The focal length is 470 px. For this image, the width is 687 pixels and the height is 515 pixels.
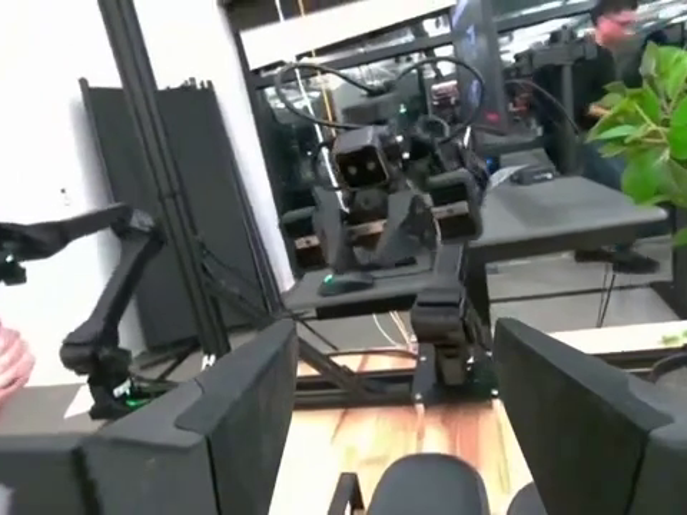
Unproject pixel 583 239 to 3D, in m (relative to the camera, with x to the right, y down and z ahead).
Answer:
(0.473, -0.035, 0.891)

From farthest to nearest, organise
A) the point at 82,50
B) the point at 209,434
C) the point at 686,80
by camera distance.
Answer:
the point at 82,50, the point at 686,80, the point at 209,434

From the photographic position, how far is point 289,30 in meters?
3.412

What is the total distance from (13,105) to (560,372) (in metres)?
3.363

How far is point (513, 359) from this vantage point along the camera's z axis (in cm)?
9.4

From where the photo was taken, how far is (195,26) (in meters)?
3.480

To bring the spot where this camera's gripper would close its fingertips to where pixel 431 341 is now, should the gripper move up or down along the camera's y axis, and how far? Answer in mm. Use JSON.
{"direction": "down", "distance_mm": 98}

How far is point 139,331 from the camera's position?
336.8 cm

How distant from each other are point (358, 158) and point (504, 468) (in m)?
0.392

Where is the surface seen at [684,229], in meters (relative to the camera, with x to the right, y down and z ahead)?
(0.289, -0.024, 0.378)

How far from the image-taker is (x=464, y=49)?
1.133 metres

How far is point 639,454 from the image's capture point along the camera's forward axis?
0.058 metres

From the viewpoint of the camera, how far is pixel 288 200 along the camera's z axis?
13.348 ft

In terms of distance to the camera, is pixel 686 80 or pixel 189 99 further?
pixel 189 99

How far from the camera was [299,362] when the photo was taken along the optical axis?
2.751 feet

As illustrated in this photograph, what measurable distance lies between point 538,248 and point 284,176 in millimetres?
3308

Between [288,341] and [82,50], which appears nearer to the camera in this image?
[288,341]

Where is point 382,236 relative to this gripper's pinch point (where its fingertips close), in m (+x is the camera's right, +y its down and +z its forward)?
(0.023, -0.038, 0.318)

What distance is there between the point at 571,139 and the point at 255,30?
287.6cm

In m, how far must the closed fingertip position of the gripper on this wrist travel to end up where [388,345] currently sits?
0.777

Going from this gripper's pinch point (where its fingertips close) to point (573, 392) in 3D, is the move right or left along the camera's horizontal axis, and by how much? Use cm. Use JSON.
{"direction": "right", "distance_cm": 2.3}

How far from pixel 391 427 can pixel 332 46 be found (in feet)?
10.770

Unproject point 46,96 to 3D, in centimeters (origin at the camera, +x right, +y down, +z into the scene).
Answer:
(-177.8, -96.6, 280.1)

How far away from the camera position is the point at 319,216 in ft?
1.498

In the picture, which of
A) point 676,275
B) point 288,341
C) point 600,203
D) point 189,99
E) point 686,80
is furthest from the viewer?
point 189,99

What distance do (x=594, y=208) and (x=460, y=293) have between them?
0.558 meters

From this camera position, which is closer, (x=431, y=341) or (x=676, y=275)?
(x=431, y=341)
